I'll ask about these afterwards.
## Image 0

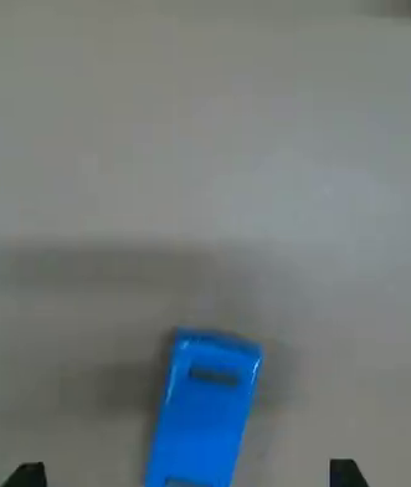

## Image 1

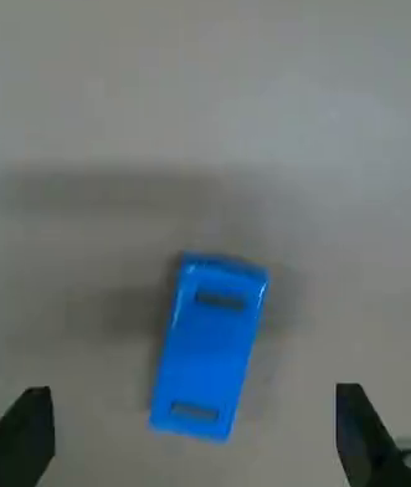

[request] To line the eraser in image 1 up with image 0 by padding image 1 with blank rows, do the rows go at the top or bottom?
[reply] top
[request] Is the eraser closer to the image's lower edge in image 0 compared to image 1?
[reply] yes
